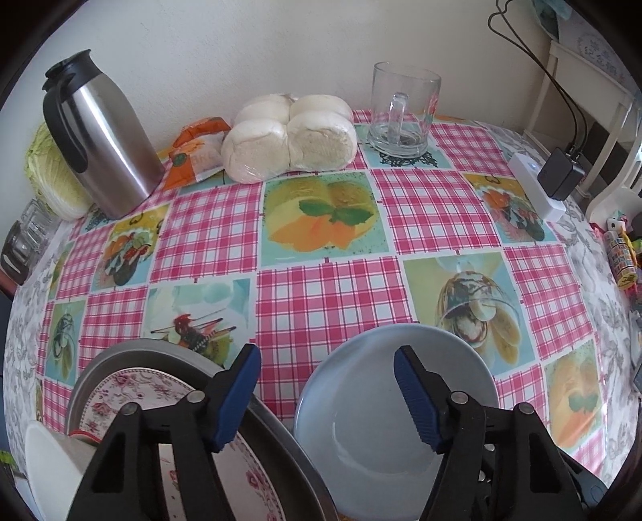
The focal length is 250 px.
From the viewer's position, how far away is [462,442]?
0.05 meters

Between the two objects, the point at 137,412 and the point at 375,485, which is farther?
the point at 375,485

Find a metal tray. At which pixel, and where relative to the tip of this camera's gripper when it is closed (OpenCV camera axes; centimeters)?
[133,352], offset (-12.7, 1.2, -0.8)

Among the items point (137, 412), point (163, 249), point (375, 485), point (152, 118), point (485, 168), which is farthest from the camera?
point (152, 118)

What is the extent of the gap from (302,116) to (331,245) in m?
0.14

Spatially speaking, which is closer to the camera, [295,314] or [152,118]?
[295,314]

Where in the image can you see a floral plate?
[139, 385]

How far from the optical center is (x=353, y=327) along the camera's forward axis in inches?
7.22

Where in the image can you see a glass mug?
[401,108]

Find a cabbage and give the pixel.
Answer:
[52,180]

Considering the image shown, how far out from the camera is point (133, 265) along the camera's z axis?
0.22 m

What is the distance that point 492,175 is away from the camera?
0.865ft

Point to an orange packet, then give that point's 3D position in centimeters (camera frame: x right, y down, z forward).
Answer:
[193,152], at (-16.3, -16.0, 24.1)

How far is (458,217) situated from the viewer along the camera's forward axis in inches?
8.83

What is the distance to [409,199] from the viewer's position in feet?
0.77

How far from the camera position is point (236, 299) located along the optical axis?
0.20 meters

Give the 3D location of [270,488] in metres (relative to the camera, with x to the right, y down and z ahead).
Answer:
(-0.027, 0.101, 0.087)

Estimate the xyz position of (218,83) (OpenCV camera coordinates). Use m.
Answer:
(-0.180, -0.338, 0.286)

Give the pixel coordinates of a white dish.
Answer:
[47,457]

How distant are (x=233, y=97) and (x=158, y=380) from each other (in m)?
0.44

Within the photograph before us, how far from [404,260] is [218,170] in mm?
235

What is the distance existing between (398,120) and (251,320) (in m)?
0.24

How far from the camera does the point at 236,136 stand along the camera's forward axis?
0.20m
